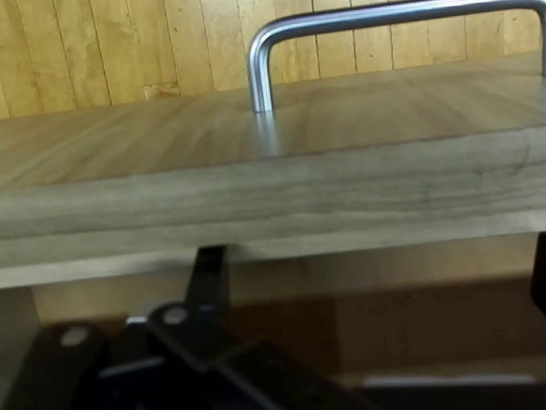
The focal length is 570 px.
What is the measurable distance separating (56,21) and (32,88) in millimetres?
119

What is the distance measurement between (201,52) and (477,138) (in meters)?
0.829

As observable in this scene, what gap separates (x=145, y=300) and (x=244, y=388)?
19.3cm

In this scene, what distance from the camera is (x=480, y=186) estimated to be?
0.139 m

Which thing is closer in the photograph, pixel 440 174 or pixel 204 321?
pixel 204 321

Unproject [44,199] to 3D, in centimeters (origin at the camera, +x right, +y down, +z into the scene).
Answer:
(-5.7, -0.1, 14.2)

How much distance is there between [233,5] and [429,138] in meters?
0.816

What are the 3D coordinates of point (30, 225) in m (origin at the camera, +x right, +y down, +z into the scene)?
(-0.061, 0.005, 0.145)

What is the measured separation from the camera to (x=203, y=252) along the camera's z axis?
146 millimetres

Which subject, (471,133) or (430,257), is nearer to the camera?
(471,133)

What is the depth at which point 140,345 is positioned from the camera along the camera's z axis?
11.5 cm

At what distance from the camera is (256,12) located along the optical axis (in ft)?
2.927

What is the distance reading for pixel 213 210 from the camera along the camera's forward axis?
0.142 meters

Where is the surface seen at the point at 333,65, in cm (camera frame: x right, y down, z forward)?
(9.6, -22.3, 91.4)

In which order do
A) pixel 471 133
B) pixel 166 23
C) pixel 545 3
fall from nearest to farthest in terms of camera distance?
pixel 471 133 < pixel 545 3 < pixel 166 23

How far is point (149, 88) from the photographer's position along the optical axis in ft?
3.073

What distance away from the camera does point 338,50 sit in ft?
2.975

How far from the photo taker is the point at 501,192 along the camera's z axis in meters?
0.139

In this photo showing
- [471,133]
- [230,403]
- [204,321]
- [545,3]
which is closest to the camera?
[230,403]

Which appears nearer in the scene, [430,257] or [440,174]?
[440,174]

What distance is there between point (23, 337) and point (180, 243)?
0.130m

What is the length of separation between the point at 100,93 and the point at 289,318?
2.523ft

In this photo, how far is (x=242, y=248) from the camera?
0.146 meters
